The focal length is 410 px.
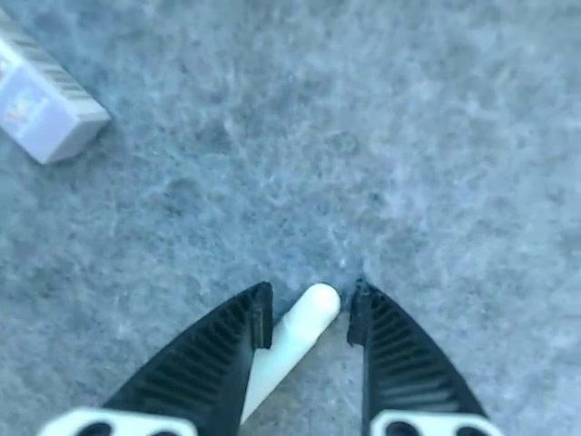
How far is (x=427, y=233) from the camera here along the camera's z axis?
0.11 meters

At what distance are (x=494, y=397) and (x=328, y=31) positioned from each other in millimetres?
115

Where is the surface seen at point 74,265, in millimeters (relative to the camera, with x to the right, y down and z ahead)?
(-67, 14, 122)

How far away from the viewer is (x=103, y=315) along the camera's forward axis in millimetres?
127

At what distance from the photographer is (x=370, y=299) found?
0.366 feet

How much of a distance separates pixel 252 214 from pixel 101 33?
0.191 feet

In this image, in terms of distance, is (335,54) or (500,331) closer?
(335,54)

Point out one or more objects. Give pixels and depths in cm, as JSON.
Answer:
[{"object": "white pen", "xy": [290, 341], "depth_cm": 11.7}]

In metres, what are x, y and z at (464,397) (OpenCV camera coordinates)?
(0.033, 0.036, 0.083)

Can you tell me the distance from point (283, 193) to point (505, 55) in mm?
62

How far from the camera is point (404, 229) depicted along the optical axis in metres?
0.11

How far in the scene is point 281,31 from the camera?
0.10m

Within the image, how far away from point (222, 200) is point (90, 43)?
50 mm

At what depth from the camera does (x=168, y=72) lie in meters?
0.10

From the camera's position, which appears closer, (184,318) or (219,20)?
(219,20)

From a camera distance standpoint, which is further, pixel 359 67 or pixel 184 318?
pixel 184 318

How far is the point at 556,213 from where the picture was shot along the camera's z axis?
0.346 feet

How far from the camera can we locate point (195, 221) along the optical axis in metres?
0.11
